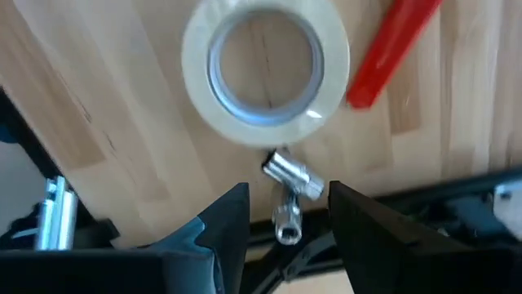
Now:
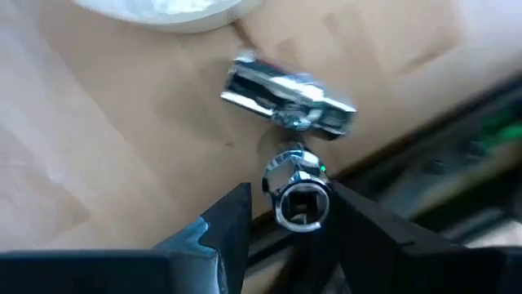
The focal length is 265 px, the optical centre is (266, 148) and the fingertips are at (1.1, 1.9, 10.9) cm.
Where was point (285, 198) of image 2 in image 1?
[283, 228]
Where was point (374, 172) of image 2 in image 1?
[322, 219]
